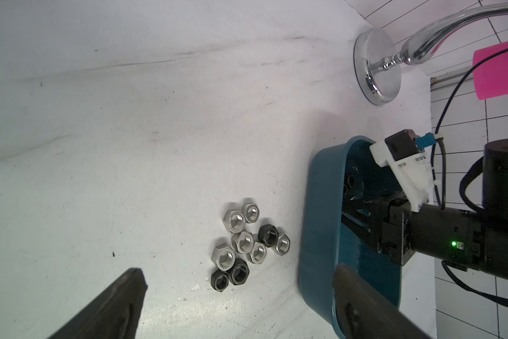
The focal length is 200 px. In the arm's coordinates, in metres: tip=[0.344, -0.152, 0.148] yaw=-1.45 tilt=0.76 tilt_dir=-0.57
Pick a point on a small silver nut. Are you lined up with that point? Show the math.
Small silver nut: at (223, 257)
Spot straight below the gripper: (164, 224)
Error right in the picture ~ 0.067 m
Error up in the picture ~ -0.042 m
Picture right, in the arm's axes = (cos(yaw), sin(yaw)) = (cos(-1.45), sin(-1.45)) = (0.121, -0.993)
Picture up, in the arm's axes = (-sin(yaw), cos(yaw)) = (0.993, 0.121)
Move = error right * picture right + error up * picture up = 0.067 * (0.121, -0.993) + (-0.042) * (0.993, 0.121) = (-0.034, -0.072) m
Target = tip + move = (0.344, -0.152) + (-0.034, -0.072) = (0.310, -0.224) m
Distance to move = sqrt((-0.034)**2 + (-0.072)**2) = 0.080 m
Lined up (within 0.02 m)? 0.080 >= 0.02, so no
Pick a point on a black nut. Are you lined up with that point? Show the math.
Black nut: at (267, 232)
Spot straight below the gripper: (164, 224)
Error right in the picture ~ 0.129 m
Error up in the picture ~ -0.022 m
Picture right, in the arm's axes = (cos(yaw), sin(yaw)) = (cos(-1.45), sin(-1.45)) = (0.121, -0.993)
Picture up, in the arm's axes = (-sin(yaw), cos(yaw)) = (0.993, 0.121)
Move = error right * picture right + error up * picture up = 0.129 * (0.121, -0.993) + (-0.022) * (0.993, 0.121) = (-0.006, -0.131) m
Target = tip + move = (0.344, -0.152) + (-0.006, -0.131) = (0.338, -0.283) m
Distance to move = sqrt((-0.006)**2 + (-0.131)**2) = 0.131 m
Lined up (within 0.02 m)? 0.131 >= 0.02, so no
